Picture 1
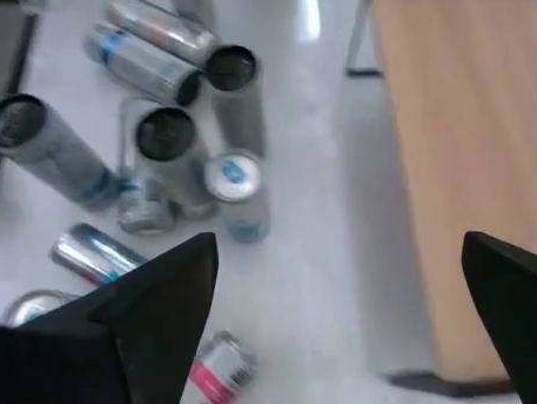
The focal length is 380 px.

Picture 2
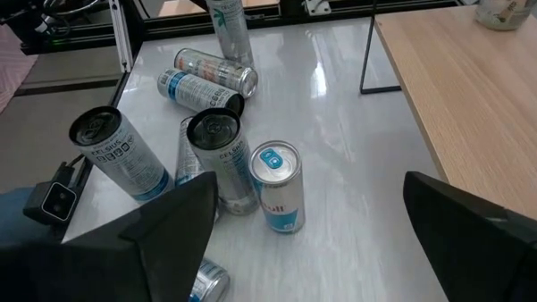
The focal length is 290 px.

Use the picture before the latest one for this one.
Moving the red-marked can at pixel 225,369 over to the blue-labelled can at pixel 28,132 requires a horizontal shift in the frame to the left.
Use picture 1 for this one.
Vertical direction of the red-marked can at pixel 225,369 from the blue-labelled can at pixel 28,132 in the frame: down
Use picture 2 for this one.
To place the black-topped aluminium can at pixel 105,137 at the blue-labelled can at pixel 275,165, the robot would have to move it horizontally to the right in the image.
